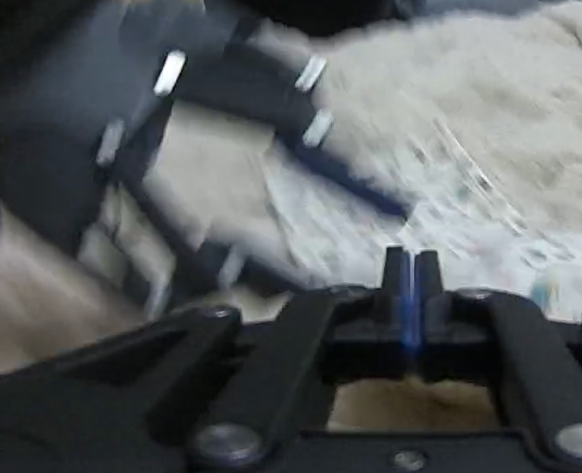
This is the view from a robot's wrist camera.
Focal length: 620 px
> depth of the spot at pixel <483, 167>
Give it in metres. Number only.
0.695
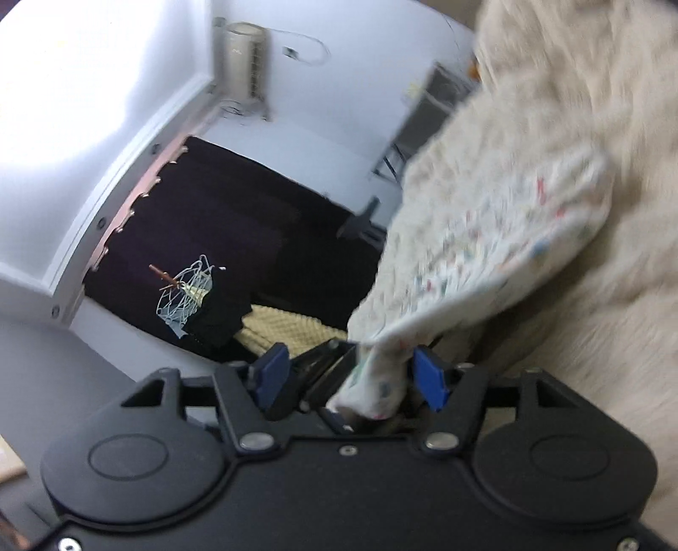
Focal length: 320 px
> depth of the spot at pixel <442, 68>
Give it in metres. Number only.
1.702
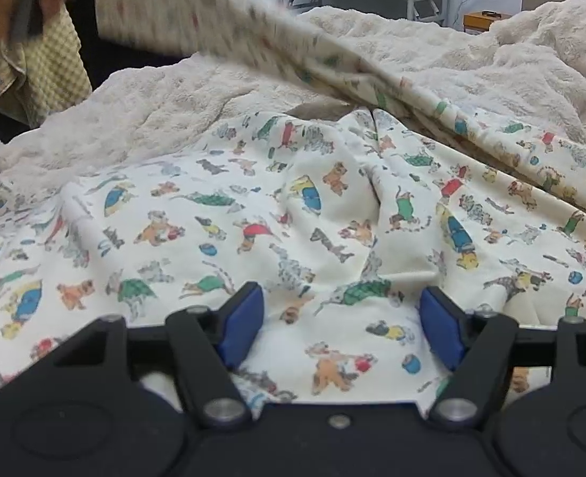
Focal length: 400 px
> depth of the spot at pixel <494, 37>
Give it in metres. Number only.
0.646
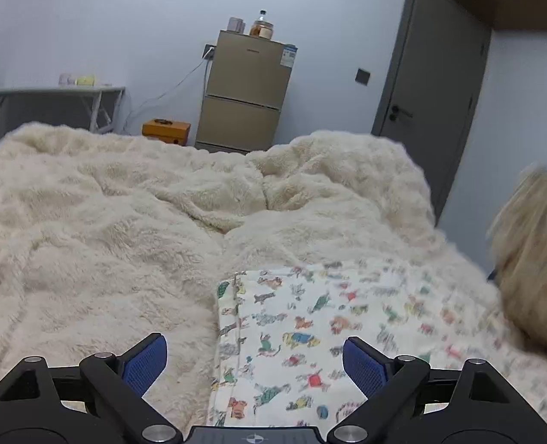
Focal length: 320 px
> depth of the spot at pixel <512, 176>
Give it in metres. Number only.
1.690
